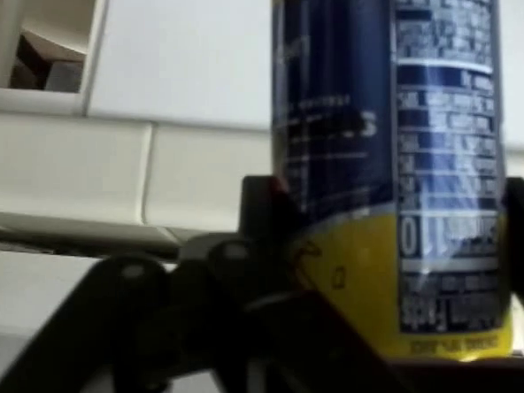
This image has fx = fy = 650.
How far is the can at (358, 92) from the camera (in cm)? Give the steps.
Actual size ≈ 5.1 cm
Opposite edges: (272, 96), (501, 86)
Size in the image = √((501 − 272)² + (96 − 86)²) = 229 px
Depth = focal length × actual size ÷ size in the image = 650 × 5.1 ÷ 229 = 14.5 cm
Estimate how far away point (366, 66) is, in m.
0.137
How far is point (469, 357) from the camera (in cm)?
13.1
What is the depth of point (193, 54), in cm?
44.3
